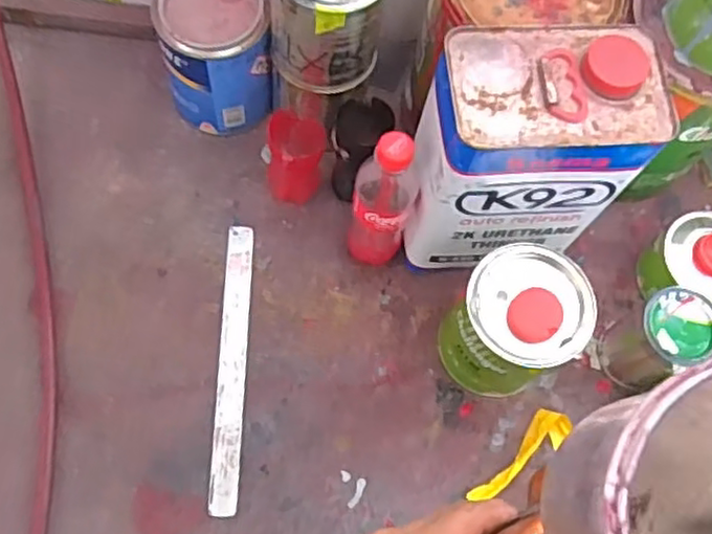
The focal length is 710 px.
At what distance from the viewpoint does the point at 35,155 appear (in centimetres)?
74.8

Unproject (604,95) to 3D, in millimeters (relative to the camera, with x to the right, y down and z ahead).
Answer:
(189, -129, 549)

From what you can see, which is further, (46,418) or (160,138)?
(160,138)

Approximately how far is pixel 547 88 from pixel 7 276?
0.535 meters

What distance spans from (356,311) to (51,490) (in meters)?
0.331

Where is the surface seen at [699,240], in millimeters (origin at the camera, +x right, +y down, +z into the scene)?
(348, -26, 723)

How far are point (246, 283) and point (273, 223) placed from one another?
0.072m

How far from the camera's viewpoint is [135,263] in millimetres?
726

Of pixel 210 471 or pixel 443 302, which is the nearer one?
pixel 210 471

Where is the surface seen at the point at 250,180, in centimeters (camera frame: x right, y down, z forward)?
(-11.4, -9.3, 77.2)

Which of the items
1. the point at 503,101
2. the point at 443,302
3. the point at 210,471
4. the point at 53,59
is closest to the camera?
the point at 503,101

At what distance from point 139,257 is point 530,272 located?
1.283 feet

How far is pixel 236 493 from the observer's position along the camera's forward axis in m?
0.647

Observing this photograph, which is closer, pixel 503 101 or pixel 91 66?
pixel 503 101

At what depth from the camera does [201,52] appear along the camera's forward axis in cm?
68.3

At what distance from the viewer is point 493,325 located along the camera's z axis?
602 millimetres

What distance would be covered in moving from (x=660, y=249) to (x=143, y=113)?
0.571m

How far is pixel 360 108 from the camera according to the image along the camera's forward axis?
2.240 ft

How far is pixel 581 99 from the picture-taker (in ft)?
1.782

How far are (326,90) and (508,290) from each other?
263mm

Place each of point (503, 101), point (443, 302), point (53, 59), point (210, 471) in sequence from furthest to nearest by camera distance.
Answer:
point (53, 59), point (443, 302), point (210, 471), point (503, 101)

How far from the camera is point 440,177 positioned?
0.578m

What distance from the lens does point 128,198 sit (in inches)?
29.68
